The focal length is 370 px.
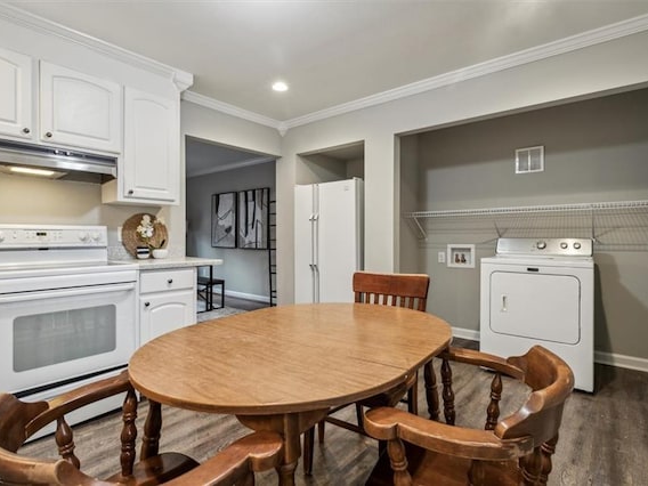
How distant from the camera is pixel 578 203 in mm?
3211

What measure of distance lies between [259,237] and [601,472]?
511 cm

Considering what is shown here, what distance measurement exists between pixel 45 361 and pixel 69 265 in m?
0.68

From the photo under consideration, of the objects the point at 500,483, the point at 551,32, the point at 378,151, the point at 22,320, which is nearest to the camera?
the point at 500,483

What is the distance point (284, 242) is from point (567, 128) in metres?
3.04

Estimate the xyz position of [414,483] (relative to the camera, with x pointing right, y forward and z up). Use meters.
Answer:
(0.24, 0.99, -0.65)

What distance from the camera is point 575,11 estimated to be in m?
2.19

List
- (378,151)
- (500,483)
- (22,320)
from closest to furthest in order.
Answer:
(500,483), (22,320), (378,151)

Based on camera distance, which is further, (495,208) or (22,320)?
(495,208)

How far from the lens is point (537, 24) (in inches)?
91.2

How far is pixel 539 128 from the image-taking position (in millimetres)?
3450

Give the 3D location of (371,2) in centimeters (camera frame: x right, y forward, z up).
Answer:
(27, 210, 138)

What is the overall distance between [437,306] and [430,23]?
2.83m

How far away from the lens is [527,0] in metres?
2.07

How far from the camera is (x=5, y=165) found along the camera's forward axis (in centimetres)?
230

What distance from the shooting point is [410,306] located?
6.55 ft

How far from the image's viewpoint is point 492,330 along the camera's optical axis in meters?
3.02

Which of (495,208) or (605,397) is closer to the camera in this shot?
(605,397)

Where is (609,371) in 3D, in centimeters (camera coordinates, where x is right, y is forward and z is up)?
(237, 303, -107)

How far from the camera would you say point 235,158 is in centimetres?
617

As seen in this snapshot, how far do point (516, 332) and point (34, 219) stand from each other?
11.9 ft

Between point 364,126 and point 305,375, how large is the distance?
3093 mm

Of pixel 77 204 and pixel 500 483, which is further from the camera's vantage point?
pixel 77 204
